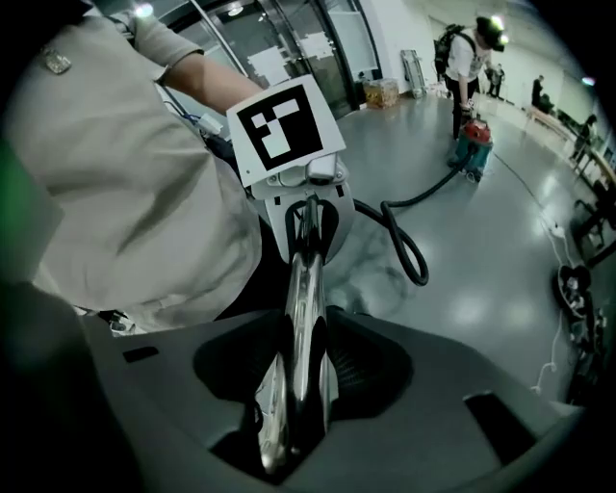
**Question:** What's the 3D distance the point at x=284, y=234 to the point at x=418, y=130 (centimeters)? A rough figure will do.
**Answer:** Just about 241 centimeters.

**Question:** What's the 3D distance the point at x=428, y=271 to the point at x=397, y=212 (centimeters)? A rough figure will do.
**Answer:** Just about 47 centimeters.

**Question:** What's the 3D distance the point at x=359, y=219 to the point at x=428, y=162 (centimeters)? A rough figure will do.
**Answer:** Just about 100 centimeters.

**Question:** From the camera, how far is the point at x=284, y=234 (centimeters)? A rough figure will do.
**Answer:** I'd say 19 centimeters.

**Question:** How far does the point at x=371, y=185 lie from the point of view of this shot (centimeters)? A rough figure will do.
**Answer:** The depth is 118 centimeters.

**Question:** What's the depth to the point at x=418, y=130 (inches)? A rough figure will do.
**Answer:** I'd say 53 inches.

